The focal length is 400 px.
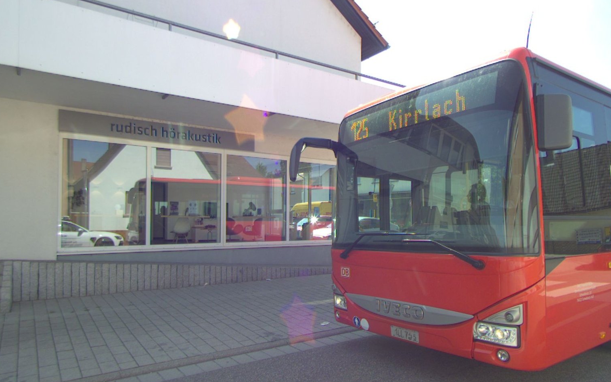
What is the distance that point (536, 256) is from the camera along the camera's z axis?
3.32 metres

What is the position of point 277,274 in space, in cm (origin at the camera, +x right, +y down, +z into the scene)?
(-68, 194, 942)

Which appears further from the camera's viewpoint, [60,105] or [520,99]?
[60,105]

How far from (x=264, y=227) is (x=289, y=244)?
4906mm

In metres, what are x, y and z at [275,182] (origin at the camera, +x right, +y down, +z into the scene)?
(-1.26, -0.34, 16.49)

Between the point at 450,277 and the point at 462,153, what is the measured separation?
114cm

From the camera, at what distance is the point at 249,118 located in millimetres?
8955

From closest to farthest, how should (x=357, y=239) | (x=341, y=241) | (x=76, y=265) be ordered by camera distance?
(x=357, y=239) < (x=341, y=241) < (x=76, y=265)

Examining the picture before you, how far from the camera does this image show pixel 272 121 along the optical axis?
9.11 metres

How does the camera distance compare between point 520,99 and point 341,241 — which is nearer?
point 520,99

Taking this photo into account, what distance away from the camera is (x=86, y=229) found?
472 inches

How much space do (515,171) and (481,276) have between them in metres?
1.11

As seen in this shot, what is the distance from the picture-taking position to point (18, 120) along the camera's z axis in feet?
24.4

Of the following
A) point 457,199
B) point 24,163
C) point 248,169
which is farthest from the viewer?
point 248,169

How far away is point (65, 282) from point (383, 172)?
5929 mm

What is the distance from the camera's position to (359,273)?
14.9ft

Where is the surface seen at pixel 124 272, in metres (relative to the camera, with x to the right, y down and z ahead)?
(-3.47, 1.50, 7.40)

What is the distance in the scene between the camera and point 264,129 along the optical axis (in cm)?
1013

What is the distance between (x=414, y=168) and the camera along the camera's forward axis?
4.25 metres

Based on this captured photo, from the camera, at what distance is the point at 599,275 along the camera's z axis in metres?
4.05

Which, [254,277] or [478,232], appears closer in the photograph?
[478,232]

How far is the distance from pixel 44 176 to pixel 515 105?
805 centimetres

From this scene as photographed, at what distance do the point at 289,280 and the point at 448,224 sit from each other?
19.0 ft
